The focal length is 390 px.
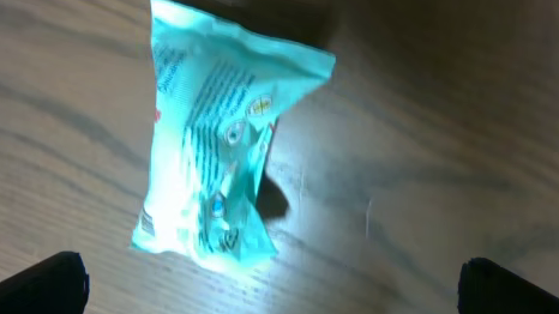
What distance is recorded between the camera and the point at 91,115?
205 millimetres

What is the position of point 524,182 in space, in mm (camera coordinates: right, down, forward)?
(123, 13, 197)

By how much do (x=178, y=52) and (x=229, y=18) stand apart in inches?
1.48

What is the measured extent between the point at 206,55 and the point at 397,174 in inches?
4.40

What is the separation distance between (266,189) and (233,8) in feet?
0.31

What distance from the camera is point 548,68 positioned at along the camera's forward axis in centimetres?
17.9

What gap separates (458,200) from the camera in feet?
0.66

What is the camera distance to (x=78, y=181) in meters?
0.22

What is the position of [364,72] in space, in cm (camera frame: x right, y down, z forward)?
(4.1, -4.1, 18.7)

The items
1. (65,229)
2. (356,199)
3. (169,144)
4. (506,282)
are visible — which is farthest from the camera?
(65,229)

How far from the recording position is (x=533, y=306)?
7.1cm

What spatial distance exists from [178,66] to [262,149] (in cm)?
5.7

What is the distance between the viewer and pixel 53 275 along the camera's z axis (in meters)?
0.08

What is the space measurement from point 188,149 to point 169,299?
12.3cm

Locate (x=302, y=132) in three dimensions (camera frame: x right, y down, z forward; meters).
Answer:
(0.012, -0.013, 0.198)

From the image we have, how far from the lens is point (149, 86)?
0.646 feet

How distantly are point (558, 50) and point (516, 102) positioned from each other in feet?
0.09

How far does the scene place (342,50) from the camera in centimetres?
18.5

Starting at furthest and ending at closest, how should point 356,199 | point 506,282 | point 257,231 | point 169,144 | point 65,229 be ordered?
point 65,229, point 356,199, point 257,231, point 169,144, point 506,282

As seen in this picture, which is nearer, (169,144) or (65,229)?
(169,144)

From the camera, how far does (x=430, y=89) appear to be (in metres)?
0.19

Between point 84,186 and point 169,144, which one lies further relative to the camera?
point 84,186

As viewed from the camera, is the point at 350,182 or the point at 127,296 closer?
the point at 350,182
